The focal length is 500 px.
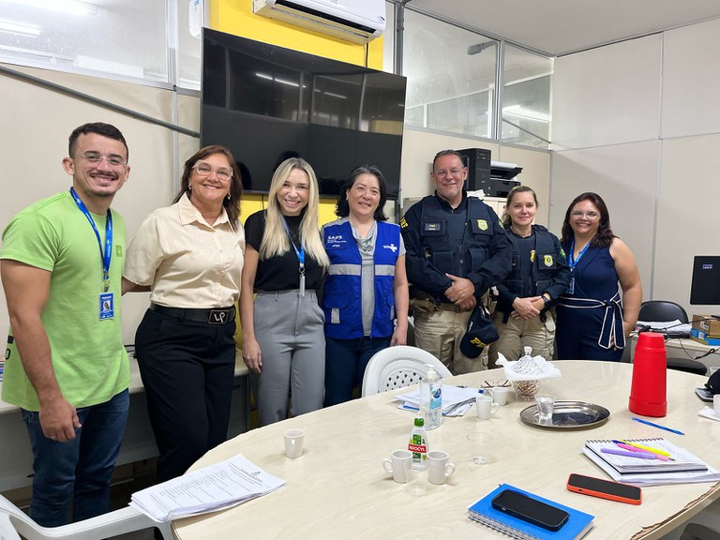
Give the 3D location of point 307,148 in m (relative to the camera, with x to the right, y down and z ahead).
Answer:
(-0.35, -0.80, 3.30)

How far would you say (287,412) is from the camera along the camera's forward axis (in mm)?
2535

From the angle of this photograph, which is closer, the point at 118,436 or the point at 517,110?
the point at 118,436

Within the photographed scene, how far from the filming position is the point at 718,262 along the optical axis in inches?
122

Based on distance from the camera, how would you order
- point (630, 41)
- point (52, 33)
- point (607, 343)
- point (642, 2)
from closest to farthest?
point (52, 33)
point (607, 343)
point (642, 2)
point (630, 41)

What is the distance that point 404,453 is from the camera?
1352 mm

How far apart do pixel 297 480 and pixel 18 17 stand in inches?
104

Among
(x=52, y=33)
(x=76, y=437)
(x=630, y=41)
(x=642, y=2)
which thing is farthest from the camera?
(x=630, y=41)

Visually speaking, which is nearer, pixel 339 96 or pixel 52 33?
pixel 52 33

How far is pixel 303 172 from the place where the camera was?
243 centimetres

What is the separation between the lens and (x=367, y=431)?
1626 mm

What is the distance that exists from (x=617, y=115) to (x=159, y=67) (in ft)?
14.3

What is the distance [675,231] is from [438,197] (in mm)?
2983

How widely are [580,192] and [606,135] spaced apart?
0.62 meters

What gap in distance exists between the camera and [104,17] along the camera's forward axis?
2.75 m

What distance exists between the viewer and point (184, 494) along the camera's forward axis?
119cm

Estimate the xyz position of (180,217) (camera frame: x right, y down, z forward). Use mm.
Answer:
(-726, -214, 2018)

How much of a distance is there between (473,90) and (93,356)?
14.2 feet

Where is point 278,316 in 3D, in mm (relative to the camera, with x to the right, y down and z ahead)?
(-379, 217, 2336)

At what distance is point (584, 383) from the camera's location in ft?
7.10

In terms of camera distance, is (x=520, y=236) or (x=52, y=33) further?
(x=520, y=236)

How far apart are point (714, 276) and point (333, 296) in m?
2.42

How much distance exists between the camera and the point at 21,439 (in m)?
2.29
